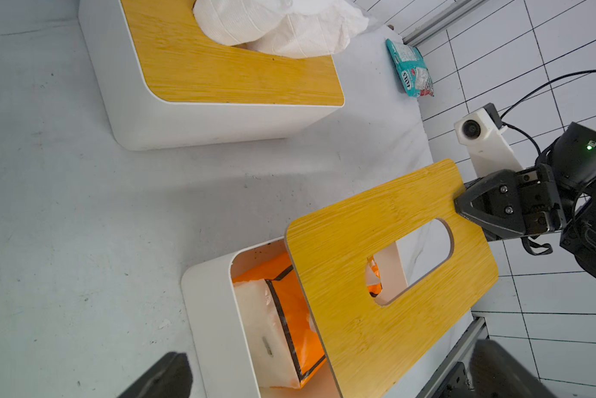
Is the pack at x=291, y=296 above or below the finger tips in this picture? In the picture, the pack at x=291, y=296 is above the finger tips.
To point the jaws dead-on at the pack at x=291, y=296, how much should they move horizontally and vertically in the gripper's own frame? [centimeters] It's 1.8 cm left and 8.4 cm down.
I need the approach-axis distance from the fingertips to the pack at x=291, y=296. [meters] That'd be 0.112 m.
